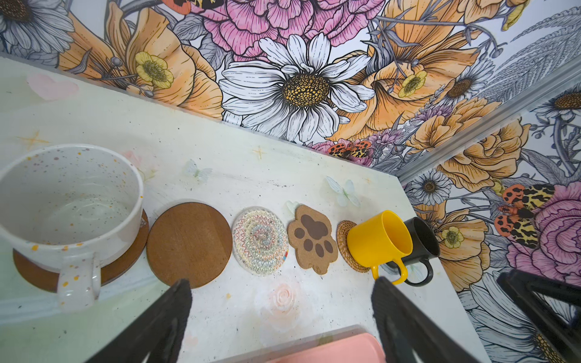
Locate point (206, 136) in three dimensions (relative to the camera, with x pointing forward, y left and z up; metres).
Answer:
(0.400, 0.151, 0.070)

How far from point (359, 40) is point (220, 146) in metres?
0.322

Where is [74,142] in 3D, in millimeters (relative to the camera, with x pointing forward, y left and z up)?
(281, 288, 42)

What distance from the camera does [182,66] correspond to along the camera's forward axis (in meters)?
0.364

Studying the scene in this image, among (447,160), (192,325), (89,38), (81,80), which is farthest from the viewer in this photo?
(447,160)

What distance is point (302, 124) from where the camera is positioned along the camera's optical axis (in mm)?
521

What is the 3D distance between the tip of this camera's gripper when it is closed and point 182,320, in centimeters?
4.3

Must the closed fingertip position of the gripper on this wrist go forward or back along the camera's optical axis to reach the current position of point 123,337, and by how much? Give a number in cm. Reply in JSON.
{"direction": "back", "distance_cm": 3.1}

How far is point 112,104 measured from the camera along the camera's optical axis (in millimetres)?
333

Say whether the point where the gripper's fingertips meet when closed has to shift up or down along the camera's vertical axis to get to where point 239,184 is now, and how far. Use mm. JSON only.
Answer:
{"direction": "up", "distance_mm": 34}

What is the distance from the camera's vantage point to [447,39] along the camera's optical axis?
15.83 inches

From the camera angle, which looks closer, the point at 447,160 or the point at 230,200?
the point at 230,200

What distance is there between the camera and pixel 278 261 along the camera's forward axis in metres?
0.336

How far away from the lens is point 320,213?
44.7cm

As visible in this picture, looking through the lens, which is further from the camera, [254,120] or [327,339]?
[254,120]

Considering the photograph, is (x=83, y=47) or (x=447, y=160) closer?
(x=83, y=47)

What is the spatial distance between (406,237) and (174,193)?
0.429 meters

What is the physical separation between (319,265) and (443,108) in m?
0.524

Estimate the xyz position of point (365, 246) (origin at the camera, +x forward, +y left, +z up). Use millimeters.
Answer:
(394, -159, -129)

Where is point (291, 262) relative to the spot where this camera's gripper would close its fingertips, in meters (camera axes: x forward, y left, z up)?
(0.260, -0.015, -0.091)

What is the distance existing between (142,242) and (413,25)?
54.1cm

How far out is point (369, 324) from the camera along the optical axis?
0.371 metres

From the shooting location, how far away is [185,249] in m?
0.270

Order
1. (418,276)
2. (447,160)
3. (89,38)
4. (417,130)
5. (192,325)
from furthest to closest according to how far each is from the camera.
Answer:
1. (447,160)
2. (417,130)
3. (418,276)
4. (89,38)
5. (192,325)

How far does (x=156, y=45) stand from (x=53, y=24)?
0.131m

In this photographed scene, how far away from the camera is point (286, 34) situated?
0.350 metres

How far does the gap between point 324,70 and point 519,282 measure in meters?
0.397
